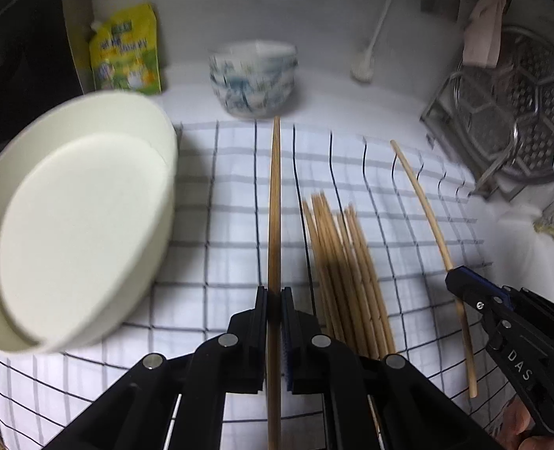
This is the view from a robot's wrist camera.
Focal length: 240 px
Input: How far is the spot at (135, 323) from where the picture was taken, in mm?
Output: Approximately 165 millimeters
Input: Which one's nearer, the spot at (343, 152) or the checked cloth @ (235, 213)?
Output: The checked cloth @ (235, 213)
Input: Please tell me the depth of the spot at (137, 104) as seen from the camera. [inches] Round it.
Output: Approximately 8 inches
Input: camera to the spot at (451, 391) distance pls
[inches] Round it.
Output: Approximately 7 inches
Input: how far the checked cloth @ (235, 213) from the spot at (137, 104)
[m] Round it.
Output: Approximately 0.16 meters
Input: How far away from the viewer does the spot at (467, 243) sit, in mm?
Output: Approximately 272 millimeters
